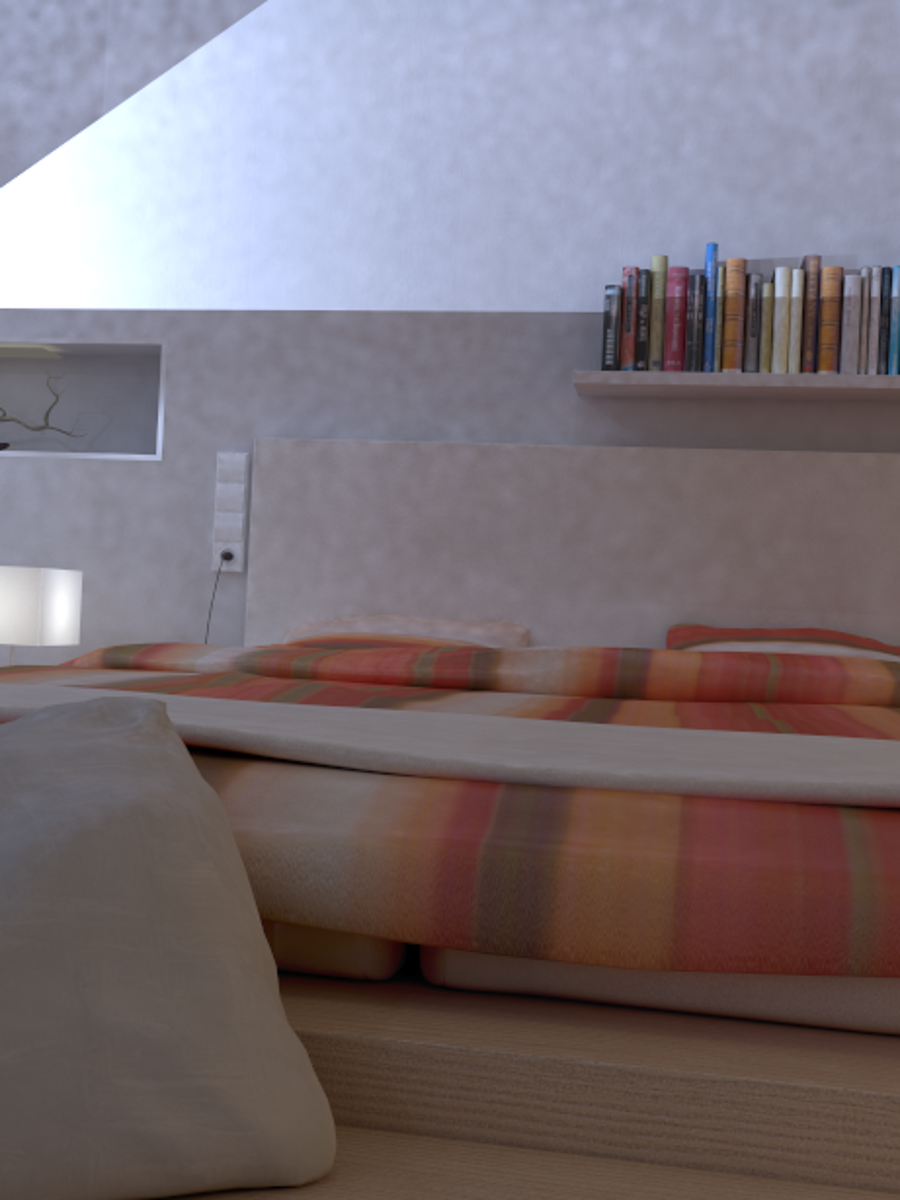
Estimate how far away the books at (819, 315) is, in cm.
374.0
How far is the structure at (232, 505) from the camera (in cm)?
416.3
